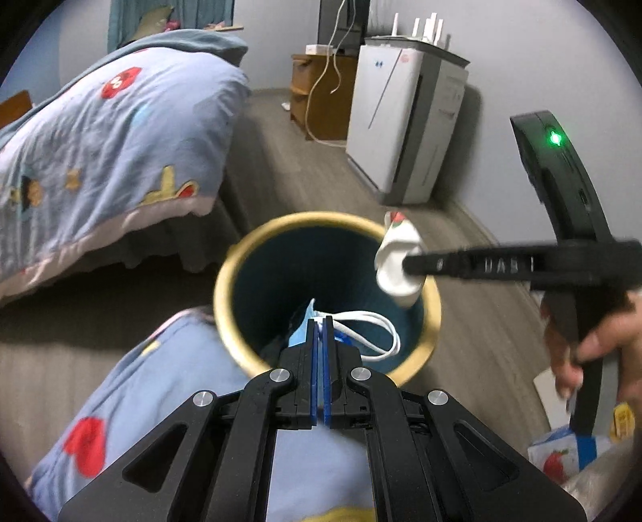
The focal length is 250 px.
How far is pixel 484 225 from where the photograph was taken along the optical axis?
0.727 metres

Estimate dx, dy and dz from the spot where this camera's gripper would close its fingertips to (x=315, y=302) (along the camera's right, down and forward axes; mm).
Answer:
(-11, 38, 344)

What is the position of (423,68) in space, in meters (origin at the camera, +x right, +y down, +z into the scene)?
(0.291, -0.558, 0.489)

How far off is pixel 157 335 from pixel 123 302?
1.380 feet

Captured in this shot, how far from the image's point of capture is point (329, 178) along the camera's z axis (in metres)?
0.968

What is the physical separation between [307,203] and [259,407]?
2.670 feet

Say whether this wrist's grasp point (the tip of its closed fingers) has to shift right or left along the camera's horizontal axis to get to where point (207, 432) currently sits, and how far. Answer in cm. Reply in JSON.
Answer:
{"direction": "left", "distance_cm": 3.2}

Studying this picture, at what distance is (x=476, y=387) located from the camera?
441mm

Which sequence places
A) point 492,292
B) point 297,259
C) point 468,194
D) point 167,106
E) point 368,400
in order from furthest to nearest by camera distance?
point 468,194 > point 492,292 > point 297,259 > point 167,106 > point 368,400

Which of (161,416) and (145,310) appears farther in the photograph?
(145,310)

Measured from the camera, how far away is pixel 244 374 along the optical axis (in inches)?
8.75

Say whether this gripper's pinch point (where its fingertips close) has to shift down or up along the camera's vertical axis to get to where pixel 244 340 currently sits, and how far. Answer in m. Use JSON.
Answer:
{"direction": "down", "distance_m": 0.039}

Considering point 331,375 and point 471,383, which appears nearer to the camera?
point 331,375

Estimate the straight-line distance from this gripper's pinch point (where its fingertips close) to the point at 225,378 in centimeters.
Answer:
14.9

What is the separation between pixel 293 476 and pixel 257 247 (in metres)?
0.269

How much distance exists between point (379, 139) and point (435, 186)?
12.88 inches

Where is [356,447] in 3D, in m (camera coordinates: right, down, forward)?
(0.034, 0.176, 0.189)

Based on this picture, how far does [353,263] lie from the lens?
1.304 ft

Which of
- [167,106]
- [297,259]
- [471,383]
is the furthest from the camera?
[471,383]

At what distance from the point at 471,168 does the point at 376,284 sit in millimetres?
675

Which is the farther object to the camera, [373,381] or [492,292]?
[492,292]

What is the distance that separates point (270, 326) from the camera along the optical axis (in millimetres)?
399

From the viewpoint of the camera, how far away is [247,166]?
0.997 m

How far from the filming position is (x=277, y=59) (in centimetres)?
196.9

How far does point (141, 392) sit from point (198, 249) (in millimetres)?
289

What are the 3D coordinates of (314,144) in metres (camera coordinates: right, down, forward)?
(-0.034, -0.642, 1.208)

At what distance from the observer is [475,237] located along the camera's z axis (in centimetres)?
76.2
